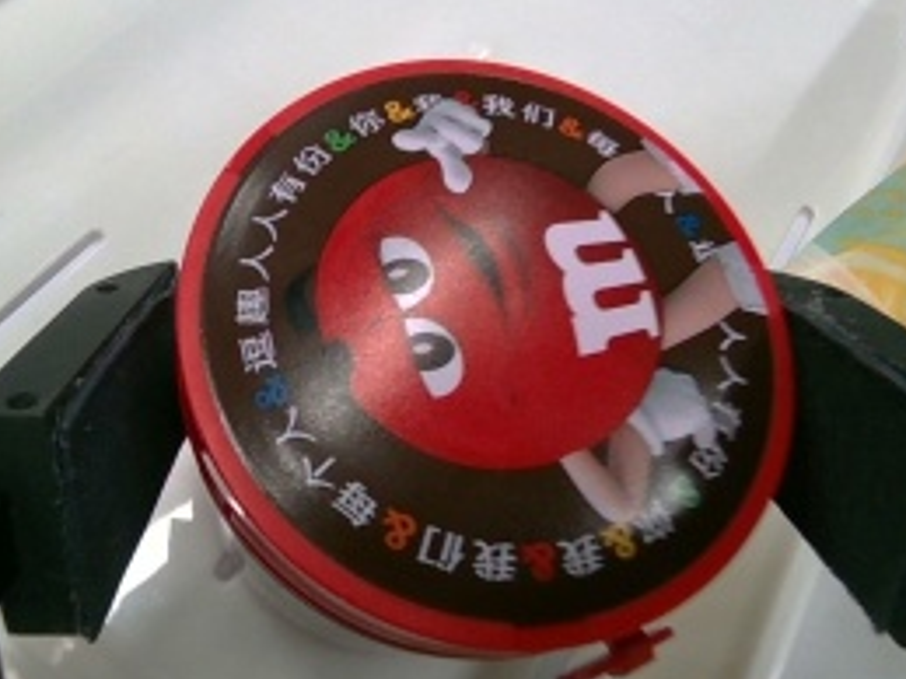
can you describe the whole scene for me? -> two black gripper jaws sit on either side of a round, red-rimmed candy container whose brown lid shows a red m&m's character and a ring of chinese writing with colorful ampersands. it's over a white surface with a few slots or grooves in it. a bit of something green and yellow shows at the right edge.
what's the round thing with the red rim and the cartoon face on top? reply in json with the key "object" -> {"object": "m&m's candy container"}
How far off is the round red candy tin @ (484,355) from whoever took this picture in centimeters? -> 7.3 cm
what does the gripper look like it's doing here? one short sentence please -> it looks like it's grasping a round container, either to pick it up or put it down.
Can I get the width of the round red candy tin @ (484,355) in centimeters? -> 6.1 cm
